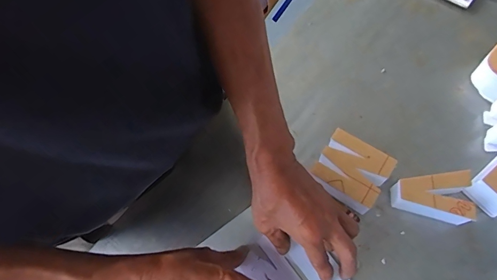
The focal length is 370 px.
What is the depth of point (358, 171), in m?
0.440
